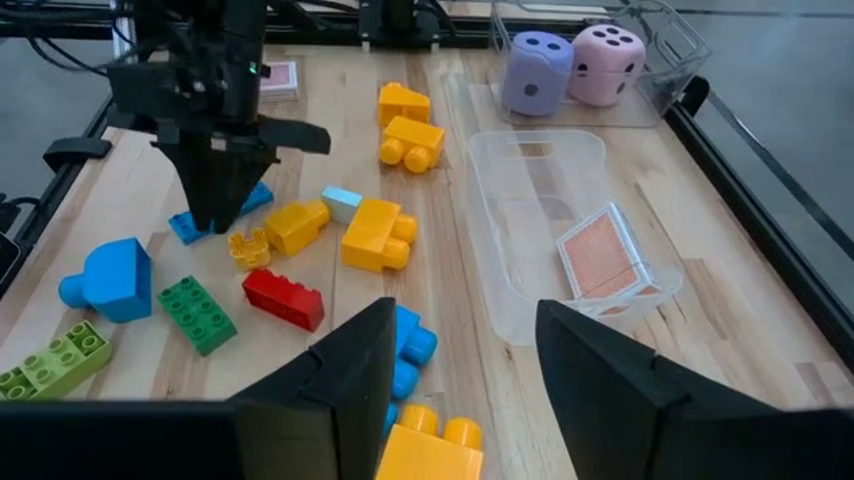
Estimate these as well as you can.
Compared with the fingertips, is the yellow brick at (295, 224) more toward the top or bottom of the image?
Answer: Top
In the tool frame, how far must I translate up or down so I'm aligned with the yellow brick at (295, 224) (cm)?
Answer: 6.9 down
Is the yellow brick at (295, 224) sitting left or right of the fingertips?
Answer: left
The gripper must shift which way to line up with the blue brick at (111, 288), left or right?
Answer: left
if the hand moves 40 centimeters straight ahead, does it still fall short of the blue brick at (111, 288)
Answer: No
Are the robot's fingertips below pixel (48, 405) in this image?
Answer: No
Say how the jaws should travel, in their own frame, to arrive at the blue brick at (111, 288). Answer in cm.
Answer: 26.0 left / 9.8 down / 21.0 forward
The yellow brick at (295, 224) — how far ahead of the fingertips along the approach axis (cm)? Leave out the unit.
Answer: 28.3
